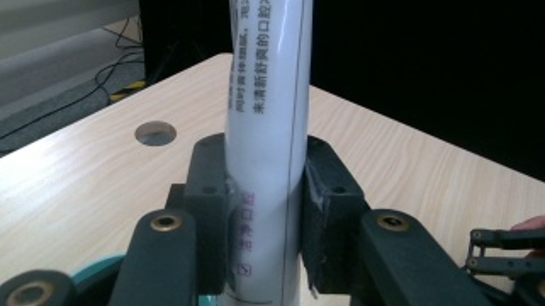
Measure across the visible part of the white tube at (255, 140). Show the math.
Real span ~ 1.9 cm
Edge pixels: (226, 139), (304, 142)
Apparent span = sqrt((304 - 226)**2 + (142 - 139)**2) = 78 px
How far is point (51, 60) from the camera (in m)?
1.961
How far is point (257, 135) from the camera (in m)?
0.086
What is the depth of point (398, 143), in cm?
48.2
